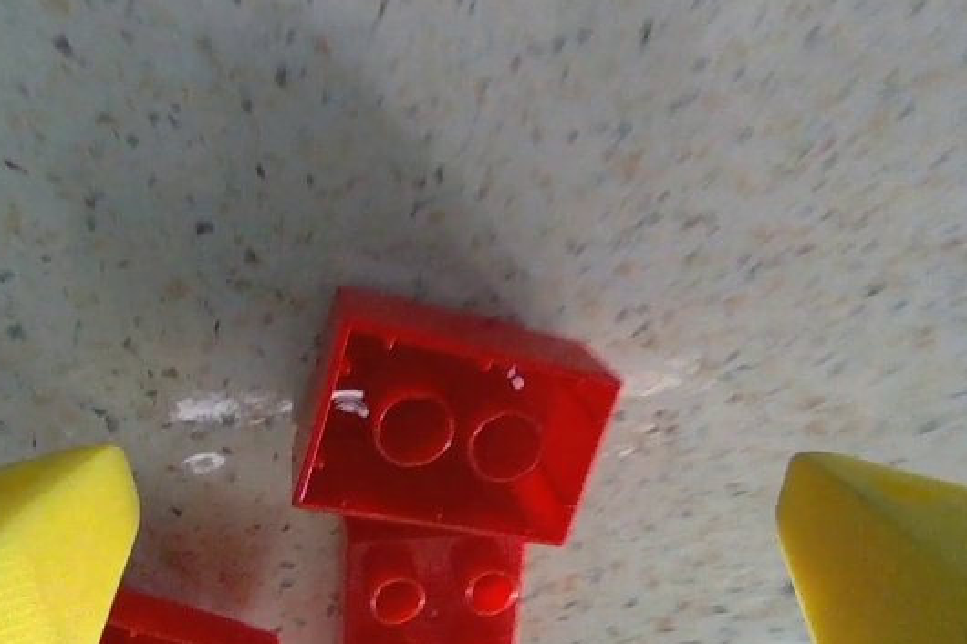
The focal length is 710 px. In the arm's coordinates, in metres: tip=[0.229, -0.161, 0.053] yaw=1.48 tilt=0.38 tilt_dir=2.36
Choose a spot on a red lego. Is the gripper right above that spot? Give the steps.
Red lego: at (455, 416)
Where the gripper would land: (423, 419)
Gap right in the image: about 0.006 m
Gap up in the image: about 0.000 m
Image right, in the arm's axes = (cos(yaw), sin(yaw)) = (cos(1.48), sin(1.48)) = (0.091, 0.996)
Image up, in the arm's axes = (-sin(yaw), cos(yaw)) = (-0.996, 0.091)
Move = gap right * image right + gap up * image up = 0.006 * (0.091, 0.996) + 0.000 * (-0.996, 0.091) = (0.001, 0.006) m
Goal = tip + move = (0.229, -0.161) + (0.001, 0.006) = (0.230, -0.155) m
Length of the move = sqrt(0.001^2 + 0.006^2) = 0.006 m
Lined up (within 0.02 m)? 0.006 < 0.02, so yes
